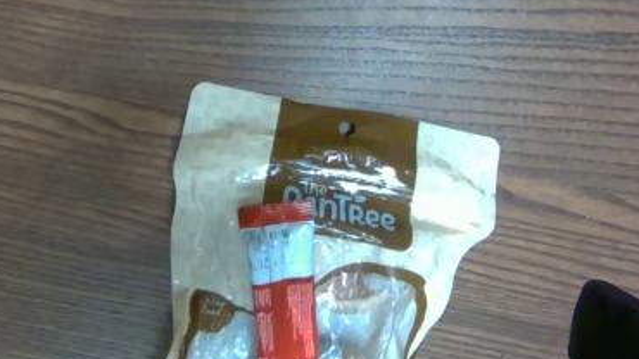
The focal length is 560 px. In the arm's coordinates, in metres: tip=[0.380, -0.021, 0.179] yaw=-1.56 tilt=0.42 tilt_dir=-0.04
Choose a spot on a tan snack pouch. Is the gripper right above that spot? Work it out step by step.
Tan snack pouch: pixel (394, 175)
Going straight down, the gripper lands at: (256, 174)
Gap right in the image ≈ 0.066 m
Gap up in the image ≈ -0.001 m
Image right, in the arm's axes = (cos(yaw), sin(yaw)) = (cos(-1.56), sin(-1.56)) = (0.011, -1.000)
Image up, in the arm's axes = (-sin(yaw), cos(yaw)) = (1.000, 0.011)
Move = gap right · image right + gap up · image up = 0.066 · (0.011, -1.000) + (-0.001) · (1.000, 0.011) = (0.000, -0.066) m
New position = tip + move = (0.380, -0.021) + (0.000, -0.066) = (0.380, -0.087) m
Distance to move = √(0.000² + (-0.066)²) = 0.066 m
Lined up (within 0.02 m)? 0.066 ≥ 0.02, so no
